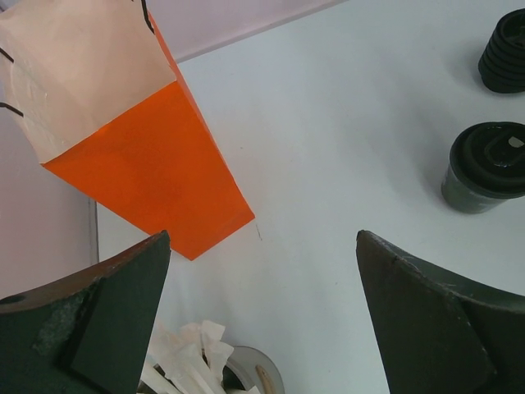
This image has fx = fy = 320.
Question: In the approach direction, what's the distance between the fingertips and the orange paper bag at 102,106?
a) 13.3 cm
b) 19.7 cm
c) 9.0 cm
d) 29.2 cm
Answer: d

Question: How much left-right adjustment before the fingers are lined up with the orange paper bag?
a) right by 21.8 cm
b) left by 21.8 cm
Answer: b

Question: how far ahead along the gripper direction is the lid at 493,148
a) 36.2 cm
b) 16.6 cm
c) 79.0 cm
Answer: b

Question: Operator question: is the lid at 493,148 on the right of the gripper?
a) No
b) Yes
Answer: b

